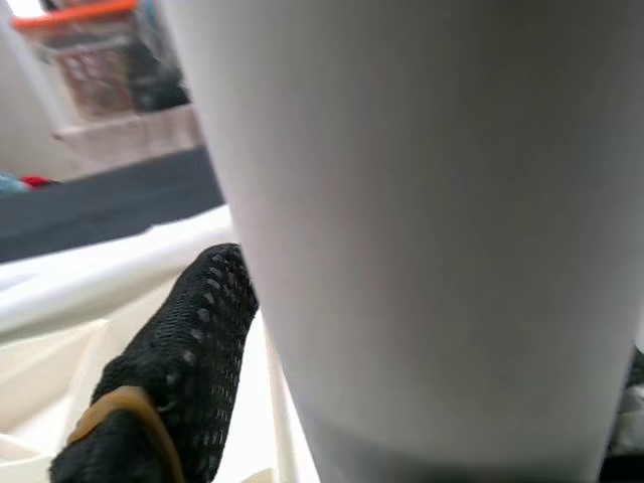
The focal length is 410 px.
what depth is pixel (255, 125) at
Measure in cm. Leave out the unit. 5.3
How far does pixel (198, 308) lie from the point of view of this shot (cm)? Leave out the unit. 7.0
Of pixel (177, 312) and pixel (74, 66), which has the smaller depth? pixel (177, 312)
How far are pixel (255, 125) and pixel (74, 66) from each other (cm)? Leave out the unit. 117.1
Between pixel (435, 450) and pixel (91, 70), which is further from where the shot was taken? pixel (91, 70)
